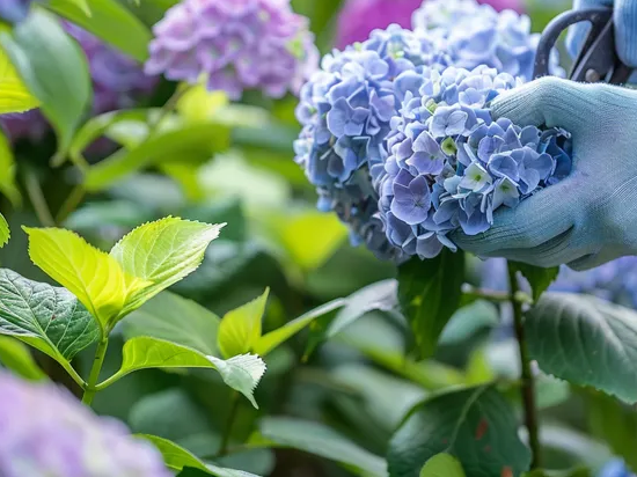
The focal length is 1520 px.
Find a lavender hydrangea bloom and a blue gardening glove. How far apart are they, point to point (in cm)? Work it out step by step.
Lavender hydrangea bloom: at (460, 161), depth ≈ 91.0 cm
Blue gardening glove: at (625, 174), depth ≈ 95.8 cm
Difference in the image plane ≈ 10.6 cm
Depth difference = 95.8 − 91.0 = 4.8 cm
Total distance = √(difference in the image plane² + depth difference²) = √(10.6² + 4.8²) = 11.6 cm
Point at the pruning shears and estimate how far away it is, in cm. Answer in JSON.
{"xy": [595, 46], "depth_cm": 106.8}
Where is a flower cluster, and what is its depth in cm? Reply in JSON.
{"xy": [608, 281], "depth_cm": 116.0}
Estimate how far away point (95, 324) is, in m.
0.908
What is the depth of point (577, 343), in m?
1.021
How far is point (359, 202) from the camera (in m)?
0.990
